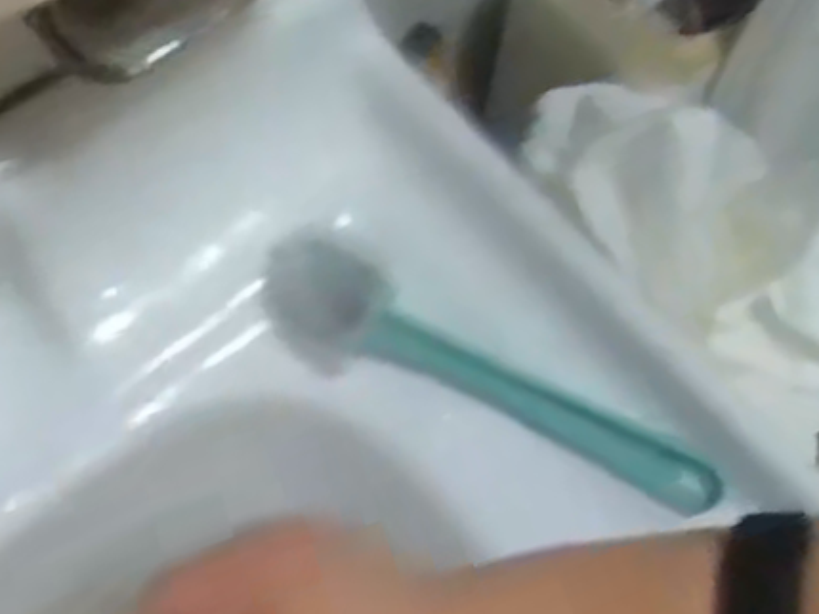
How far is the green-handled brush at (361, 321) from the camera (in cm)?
57.8
